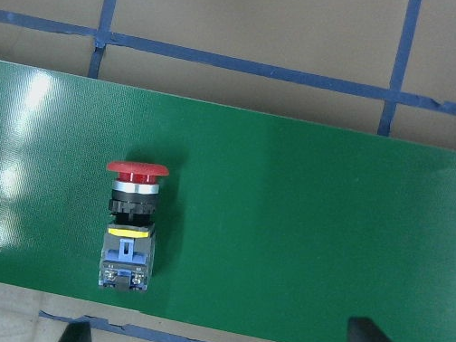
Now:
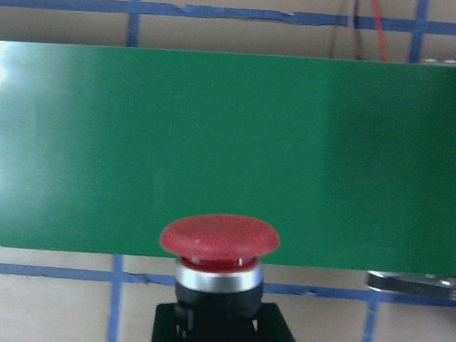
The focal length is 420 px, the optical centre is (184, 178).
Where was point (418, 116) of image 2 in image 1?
out of view
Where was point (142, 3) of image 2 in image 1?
[401, 94]
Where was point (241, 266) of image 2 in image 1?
moved
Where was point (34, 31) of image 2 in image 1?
[284, 106]
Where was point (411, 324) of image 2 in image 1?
out of view
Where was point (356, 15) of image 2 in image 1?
out of view
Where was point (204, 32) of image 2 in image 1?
out of view
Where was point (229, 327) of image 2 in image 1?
moved
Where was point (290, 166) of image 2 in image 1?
out of view
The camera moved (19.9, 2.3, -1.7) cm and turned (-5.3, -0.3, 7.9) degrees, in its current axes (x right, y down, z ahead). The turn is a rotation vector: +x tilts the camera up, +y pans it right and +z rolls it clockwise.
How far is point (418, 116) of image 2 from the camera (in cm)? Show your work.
Same point in image 1: out of view, so can't triangulate
Depth by eye ≈ 29.0 cm
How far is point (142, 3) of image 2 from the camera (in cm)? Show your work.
Same point in image 1: (401, 94)
Lens distortion: small
Without the rotation = (401, 94) rotated by (5.3, 0.3, -7.9) degrees = (393, 22)
Shift in x = 393 - 142 = 251 px
Pixels from centre = 393 - 184 = 209 px
Depth = (focal length · move right - pixels from centre · move ahead) / shift = (420 · 19.9 - 209 · (-1.7)) / 251 = (8358 - (-355.3)) / 251 = 8713.3 / 251 = 34.7 cm
